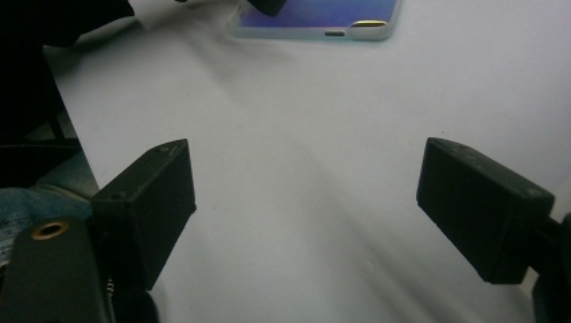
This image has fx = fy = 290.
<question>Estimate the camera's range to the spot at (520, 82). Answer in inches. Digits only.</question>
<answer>6.9</answer>
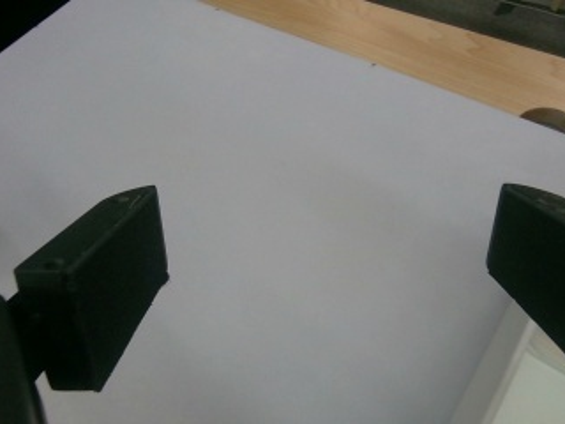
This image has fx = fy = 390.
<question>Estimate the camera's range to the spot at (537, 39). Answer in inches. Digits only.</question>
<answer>47.1</answer>
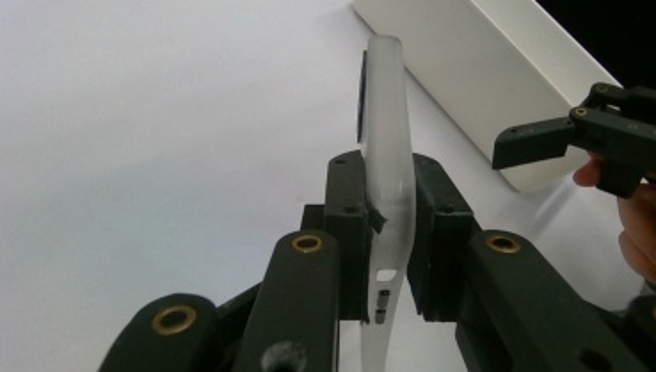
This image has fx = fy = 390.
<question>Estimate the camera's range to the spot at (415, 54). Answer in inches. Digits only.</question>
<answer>14.2</answer>
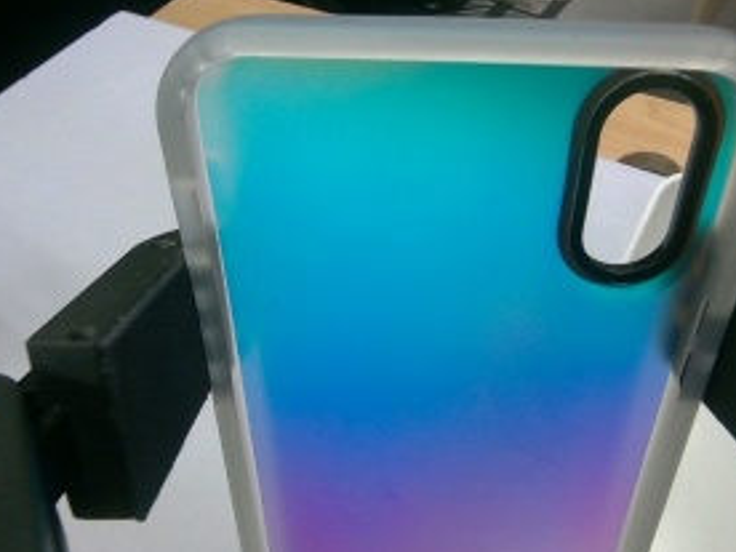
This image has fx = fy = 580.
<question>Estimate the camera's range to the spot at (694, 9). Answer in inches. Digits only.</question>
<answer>57.0</answer>
